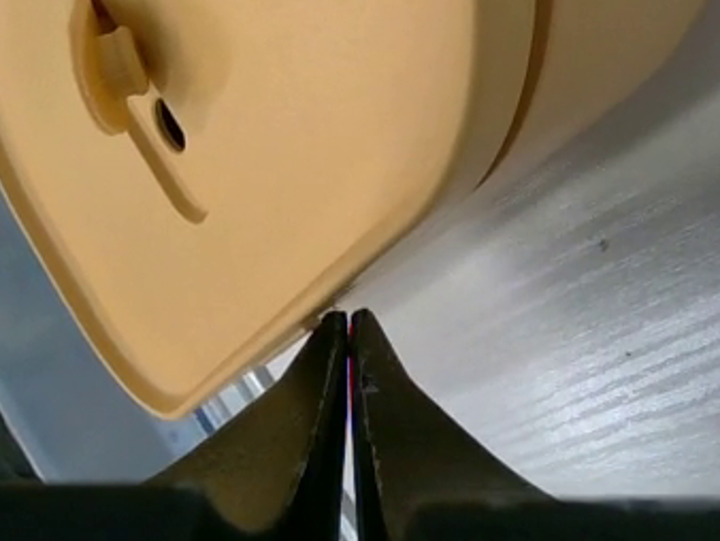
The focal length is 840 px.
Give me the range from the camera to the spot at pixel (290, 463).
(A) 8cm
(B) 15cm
(A) 8cm
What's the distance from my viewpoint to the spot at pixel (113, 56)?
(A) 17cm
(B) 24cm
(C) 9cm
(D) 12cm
(D) 12cm
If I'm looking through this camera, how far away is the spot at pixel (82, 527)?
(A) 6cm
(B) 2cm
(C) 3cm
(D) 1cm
(C) 3cm
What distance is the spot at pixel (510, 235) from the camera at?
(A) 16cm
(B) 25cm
(A) 16cm
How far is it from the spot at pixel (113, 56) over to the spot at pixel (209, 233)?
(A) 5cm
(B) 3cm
(B) 3cm
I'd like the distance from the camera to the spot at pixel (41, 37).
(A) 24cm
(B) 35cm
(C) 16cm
(C) 16cm
